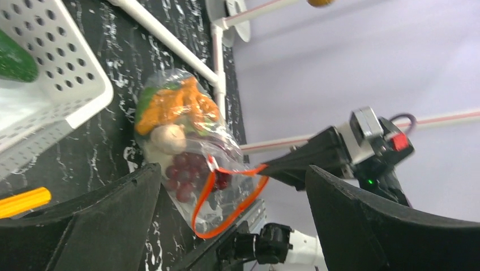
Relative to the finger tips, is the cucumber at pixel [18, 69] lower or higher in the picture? Higher.
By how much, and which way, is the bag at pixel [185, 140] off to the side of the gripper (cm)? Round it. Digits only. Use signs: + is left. +7
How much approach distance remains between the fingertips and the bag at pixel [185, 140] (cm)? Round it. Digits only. 14
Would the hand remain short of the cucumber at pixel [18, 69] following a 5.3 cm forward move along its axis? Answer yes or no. Yes.
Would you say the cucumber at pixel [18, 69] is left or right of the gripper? left
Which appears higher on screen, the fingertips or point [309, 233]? The fingertips.
